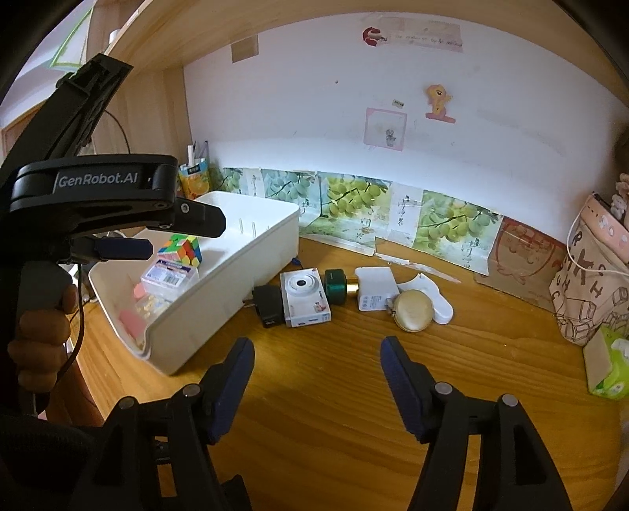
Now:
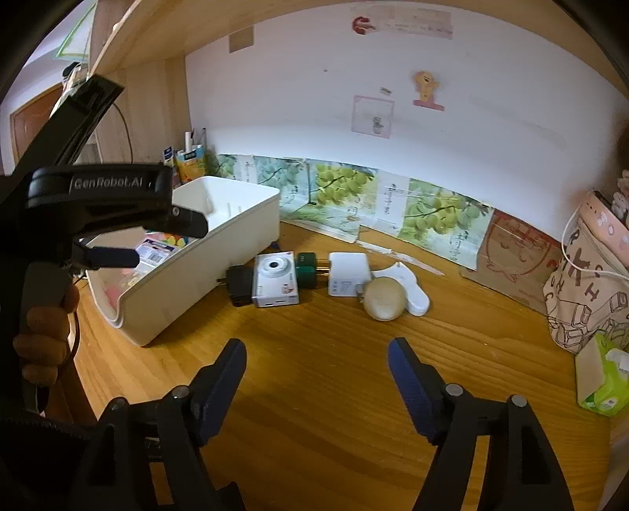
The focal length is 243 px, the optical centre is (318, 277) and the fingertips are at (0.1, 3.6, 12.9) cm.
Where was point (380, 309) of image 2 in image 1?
[410, 321]
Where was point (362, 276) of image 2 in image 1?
[391, 291]
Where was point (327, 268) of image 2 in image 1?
[356, 284]
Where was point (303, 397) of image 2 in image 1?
[333, 407]
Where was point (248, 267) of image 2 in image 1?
[275, 287]
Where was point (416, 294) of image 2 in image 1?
[441, 304]
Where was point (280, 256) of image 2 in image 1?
[306, 273]
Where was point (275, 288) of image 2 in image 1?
[307, 307]
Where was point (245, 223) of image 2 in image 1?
[269, 241]
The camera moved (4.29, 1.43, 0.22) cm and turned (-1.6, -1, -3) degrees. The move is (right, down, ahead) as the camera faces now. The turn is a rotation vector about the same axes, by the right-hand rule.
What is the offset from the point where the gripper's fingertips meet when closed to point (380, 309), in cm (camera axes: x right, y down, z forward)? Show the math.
Same point in image 1: (410, 321)
Lens distortion: too large to triangulate
Depth ≈ 27.4 cm
Right of the camera ≈ 7.3 cm
Down from the camera ≈ 3.7 cm
From the fingertips = (right, down, depth) - fingertips = (7.3, 3.7, 27.4) - (0.1, 3.6, 12.9) = (7.2, 0.1, 14.5) cm
Would the fingertips close on that exact spot? no
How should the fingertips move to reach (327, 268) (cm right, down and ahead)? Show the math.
Same point in image 1: (356, 284)
Lens distortion: small
With the camera's turn undone = (356, 284) rotated by (1.6, 1, 3) degrees = (360, 279)
Disparity in x = 360 - 327 = 33 px
Pixels from centre = 360 - 318 = 42 px
Depth = (focal length × move right - pixels from centre × move ahead) / disparity = (243 × 4.29 - 42 × 0.22) / 33 = (1042.47 - 9.24) / 33 = 1033.23 / 33 = 31.3 cm
Right of the camera = (x - centre x) × depth / focal length = (327 - 318) × 31.3 / 243 = 1.2 cm
Down from the camera = (y - centre y) × depth / focal length = (268 - 277) × 31.3 / 243 = -1.2 cm
From the fingertips = (right, down, depth) - fingertips = (1.2, -1.2, 31.3) - (0.1, 3.6, 12.9) = (1.1, -4.8, 18.4) cm
Would the fingertips close on that exact spot? no
